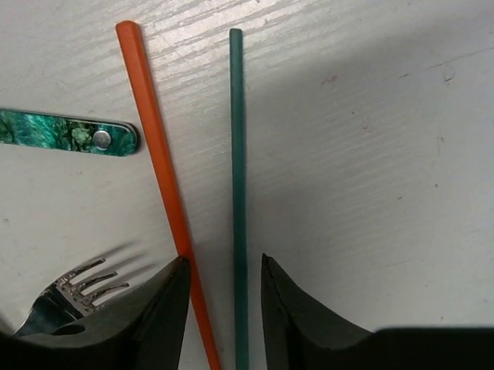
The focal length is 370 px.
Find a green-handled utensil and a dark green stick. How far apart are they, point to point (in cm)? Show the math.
Green-handled utensil: pixel (35, 127), depth ~ 13.1 cm
Dark green stick: pixel (236, 228), depth ~ 14.9 cm
Difference in the image plane ~ 8.1 cm
Depth difference = 14.9 - 13.1 = 1.8 cm
Total distance = sqrt(difference in the image plane**2 + depth difference**2) = sqrt(8.1**2 + 1.8**2) = 8.3 cm
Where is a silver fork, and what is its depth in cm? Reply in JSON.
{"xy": [63, 294], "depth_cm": 16.2}
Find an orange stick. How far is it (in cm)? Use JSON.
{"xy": [170, 211], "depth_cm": 14.6}
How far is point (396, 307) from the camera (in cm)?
16.0
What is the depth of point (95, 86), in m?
0.131
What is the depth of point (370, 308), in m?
0.161
